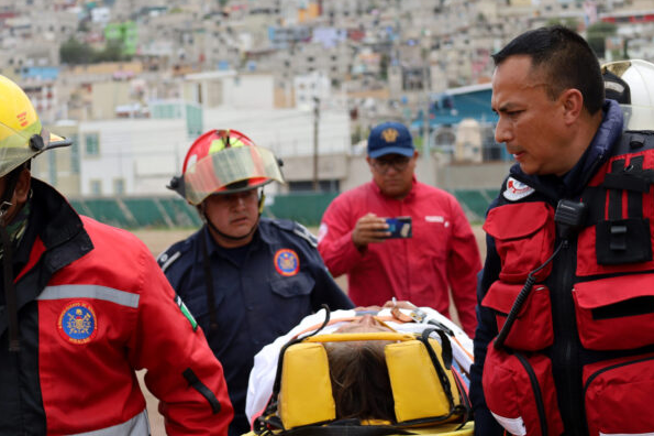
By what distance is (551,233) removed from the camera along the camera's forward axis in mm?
3506

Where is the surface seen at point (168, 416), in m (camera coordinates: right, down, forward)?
(-0.49, 0.62, 3.75)

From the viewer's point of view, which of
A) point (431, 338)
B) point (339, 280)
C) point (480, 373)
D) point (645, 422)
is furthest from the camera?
point (339, 280)

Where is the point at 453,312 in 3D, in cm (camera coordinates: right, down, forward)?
(173, 128, 1652)

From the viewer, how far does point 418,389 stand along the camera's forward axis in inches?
170

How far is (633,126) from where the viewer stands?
4.68 metres

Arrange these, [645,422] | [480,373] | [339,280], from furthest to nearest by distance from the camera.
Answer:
1. [339,280]
2. [480,373]
3. [645,422]

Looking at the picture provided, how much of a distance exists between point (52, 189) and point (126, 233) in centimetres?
27

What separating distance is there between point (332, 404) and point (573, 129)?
1423 mm

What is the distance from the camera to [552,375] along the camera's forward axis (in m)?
3.47

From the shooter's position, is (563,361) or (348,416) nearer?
(563,361)

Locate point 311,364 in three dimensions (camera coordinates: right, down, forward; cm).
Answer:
(-6, 53, 434)

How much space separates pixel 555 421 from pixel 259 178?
2.40 meters

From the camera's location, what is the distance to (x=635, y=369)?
3.31 meters

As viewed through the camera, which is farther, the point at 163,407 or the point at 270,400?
the point at 270,400

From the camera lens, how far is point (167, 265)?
18.3 ft

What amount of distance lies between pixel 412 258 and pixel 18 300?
4009 mm

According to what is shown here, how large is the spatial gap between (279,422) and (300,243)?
1.39m

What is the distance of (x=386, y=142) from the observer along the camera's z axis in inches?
290

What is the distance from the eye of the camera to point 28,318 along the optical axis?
3451mm

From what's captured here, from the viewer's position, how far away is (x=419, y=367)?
14.3 feet

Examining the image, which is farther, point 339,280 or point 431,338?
point 339,280

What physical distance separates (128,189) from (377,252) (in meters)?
72.9
